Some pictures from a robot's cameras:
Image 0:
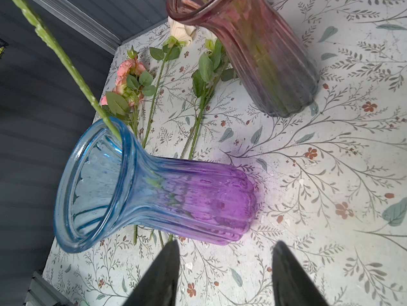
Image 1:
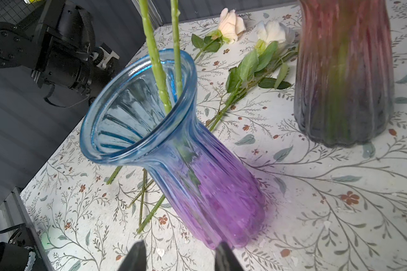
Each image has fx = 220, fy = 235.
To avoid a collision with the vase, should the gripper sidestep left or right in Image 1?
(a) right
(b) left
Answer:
(b)
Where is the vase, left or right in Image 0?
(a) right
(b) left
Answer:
(a)
